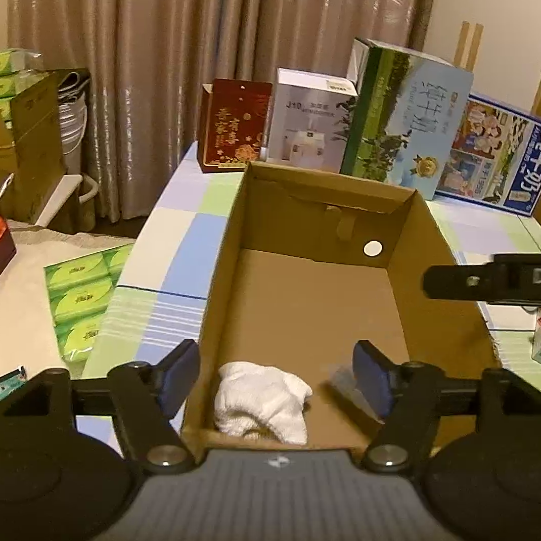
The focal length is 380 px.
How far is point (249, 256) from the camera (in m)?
0.497
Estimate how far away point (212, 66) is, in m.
1.384
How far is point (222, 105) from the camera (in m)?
0.600
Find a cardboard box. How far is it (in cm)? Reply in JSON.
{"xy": [297, 291], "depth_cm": 46.1}
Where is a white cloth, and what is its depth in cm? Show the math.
Pixel: (258, 401)
Edges: (215, 396), (303, 407)
Size in pixels = sqrt((303 - 215)^2 + (407 - 396)^2) = 89 px
Actual size: about 7.0 cm
Depth = focal length * actual size / size in pixels = 380 * 7.0 / 89 = 29.9 cm
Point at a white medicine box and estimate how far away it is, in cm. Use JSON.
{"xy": [311, 111], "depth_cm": 60.6}
